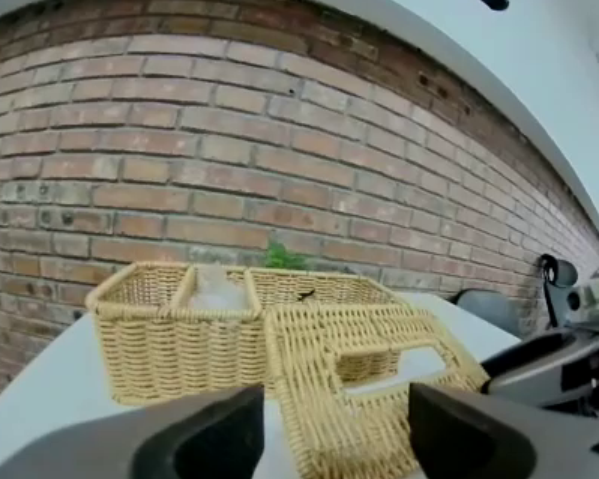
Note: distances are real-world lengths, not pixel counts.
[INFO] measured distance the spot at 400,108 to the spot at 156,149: 59 cm
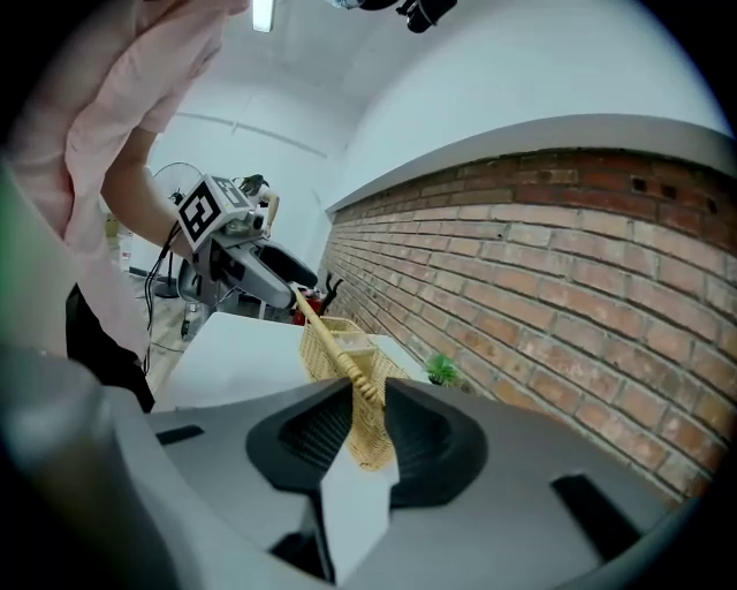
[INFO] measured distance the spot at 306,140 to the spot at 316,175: 51 cm
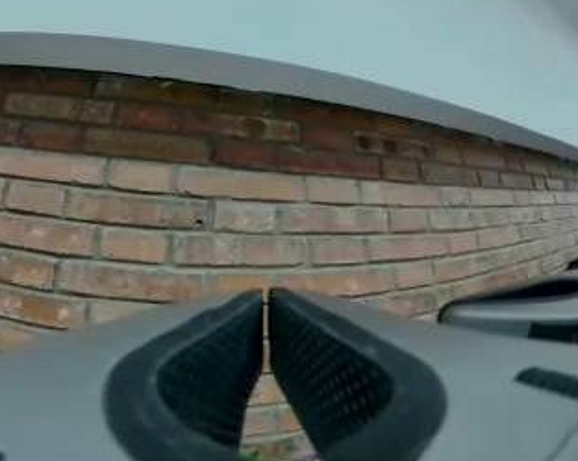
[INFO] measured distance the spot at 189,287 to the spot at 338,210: 30 cm
